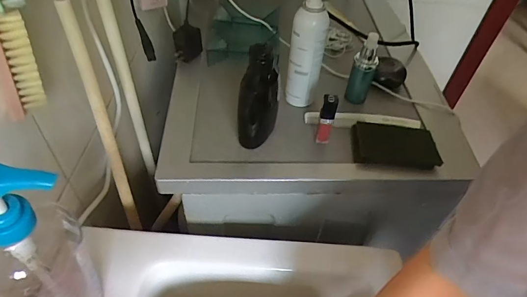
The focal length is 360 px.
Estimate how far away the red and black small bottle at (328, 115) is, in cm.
48.0
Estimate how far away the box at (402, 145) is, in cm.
50.2
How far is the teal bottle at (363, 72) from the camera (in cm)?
53.9
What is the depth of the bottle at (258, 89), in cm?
46.5
